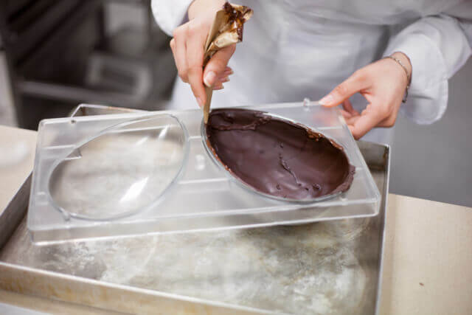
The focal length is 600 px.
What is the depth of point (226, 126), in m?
0.631
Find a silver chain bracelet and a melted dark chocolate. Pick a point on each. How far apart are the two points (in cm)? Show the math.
Silver chain bracelet: at (405, 71), depth ≈ 67.0 cm
Melted dark chocolate: at (278, 154), depth ≈ 62.5 cm
Offset across the image ≈ 17.3 cm
Depth offset = 67.0 − 62.5 = 4.5 cm
Straight-line distance = √(offset across the image² + depth offset²) = √(17.3² + 4.5²) = 17.9 cm
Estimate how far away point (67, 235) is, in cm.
52.9
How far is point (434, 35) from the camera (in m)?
0.683
